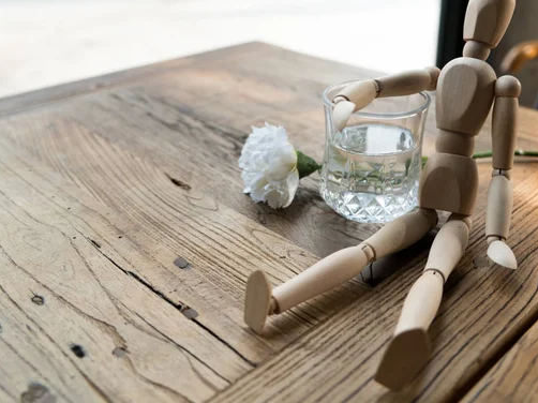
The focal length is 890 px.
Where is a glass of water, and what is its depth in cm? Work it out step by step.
Pixel: (374, 158)
Endpoints: (355, 220), (394, 96)
Apparent span = √((394 − 355)² + (220 − 96)²) = 130 px
Physical span ≈ 9.3 cm
Distance = focal length × physical span / apparent span = 890 × 9.3 / 130 = 63.7 cm
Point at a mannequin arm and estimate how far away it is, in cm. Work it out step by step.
Pixel: (503, 170)
Endpoints: (498, 263), (507, 76)
Apparent span = √((507 − 498)² + (263 − 76)²) = 187 px
Physical span ≈ 11.8 cm
Distance = focal length × physical span / apparent span = 890 × 11.8 / 187 = 56.2 cm
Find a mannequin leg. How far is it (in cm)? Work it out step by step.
Pixel: (332, 269)
Endpoints: (244, 316), (435, 215)
Apparent span = √((435 − 244)² + (316 − 215)²) = 216 px
Physical span ≈ 13.3 cm
Distance = focal length × physical span / apparent span = 890 × 13.3 / 216 = 54.8 cm
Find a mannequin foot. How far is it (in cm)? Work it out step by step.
Pixel: (403, 358)
Endpoints: (384, 385), (426, 330)
Apparent span = √((426 − 384)² + (385 − 330)²) = 69 px
Physical span ≈ 3.7 cm
Distance = focal length × physical span / apparent span = 890 × 3.7 / 69 = 47.7 cm
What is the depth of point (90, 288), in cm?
56.8
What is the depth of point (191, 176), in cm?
71.9
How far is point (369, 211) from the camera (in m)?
0.640
